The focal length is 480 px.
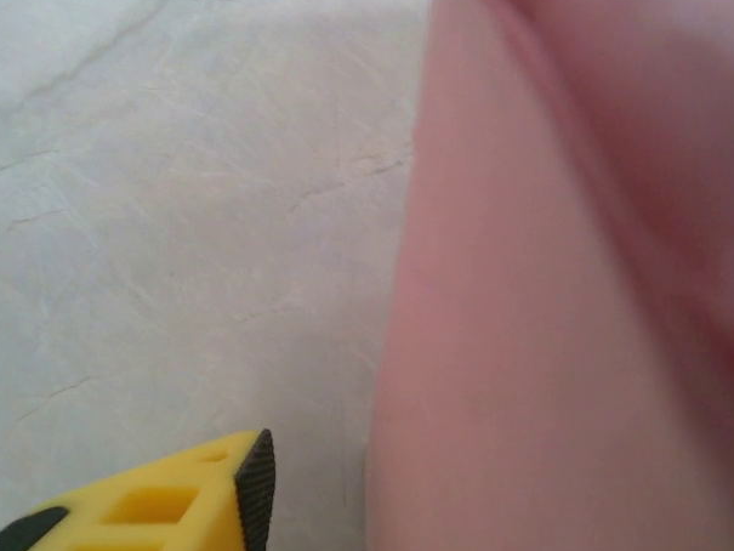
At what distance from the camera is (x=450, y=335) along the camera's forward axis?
4.24 inches

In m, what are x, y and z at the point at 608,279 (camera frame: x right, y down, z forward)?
(0.055, 0.001, 0.109)

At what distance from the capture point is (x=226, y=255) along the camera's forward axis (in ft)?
0.375

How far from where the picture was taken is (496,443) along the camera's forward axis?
98mm

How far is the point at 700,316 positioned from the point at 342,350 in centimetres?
8.3

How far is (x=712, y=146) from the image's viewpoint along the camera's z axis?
12.3 cm

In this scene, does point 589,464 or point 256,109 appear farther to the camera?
point 256,109

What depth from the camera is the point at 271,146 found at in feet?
0.398

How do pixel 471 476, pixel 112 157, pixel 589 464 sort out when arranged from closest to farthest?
pixel 471 476 < pixel 589 464 < pixel 112 157

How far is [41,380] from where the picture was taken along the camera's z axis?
0.104 m

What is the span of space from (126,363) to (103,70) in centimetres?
7.6

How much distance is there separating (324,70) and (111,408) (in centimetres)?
9.9

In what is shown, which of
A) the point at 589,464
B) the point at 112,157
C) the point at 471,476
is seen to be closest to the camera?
the point at 471,476

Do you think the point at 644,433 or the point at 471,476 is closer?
the point at 471,476

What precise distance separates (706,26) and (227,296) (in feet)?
0.482

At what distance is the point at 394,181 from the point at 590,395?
0.067m

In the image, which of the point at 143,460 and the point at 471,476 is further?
the point at 143,460

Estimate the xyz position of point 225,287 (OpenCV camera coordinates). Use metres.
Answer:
(-0.034, 0.003, 0.113)

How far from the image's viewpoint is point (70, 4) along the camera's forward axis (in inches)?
4.88

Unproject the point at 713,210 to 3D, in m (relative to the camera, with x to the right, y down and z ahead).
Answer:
(0.086, -0.016, 0.119)

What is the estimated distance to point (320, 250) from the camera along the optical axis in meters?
0.117

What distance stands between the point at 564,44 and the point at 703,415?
96mm

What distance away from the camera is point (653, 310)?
109 millimetres
